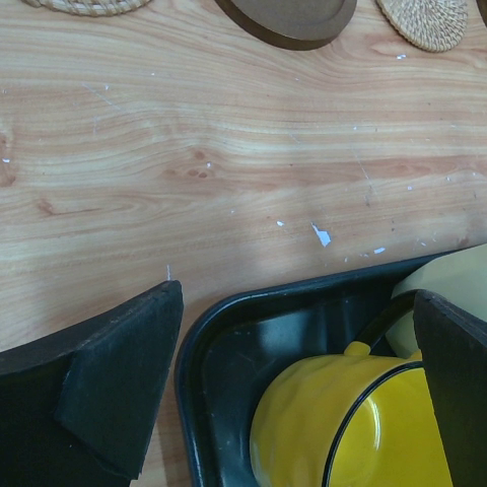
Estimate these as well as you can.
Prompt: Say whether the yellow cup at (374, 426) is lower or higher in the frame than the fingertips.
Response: Lower

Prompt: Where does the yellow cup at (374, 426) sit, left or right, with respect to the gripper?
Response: Right

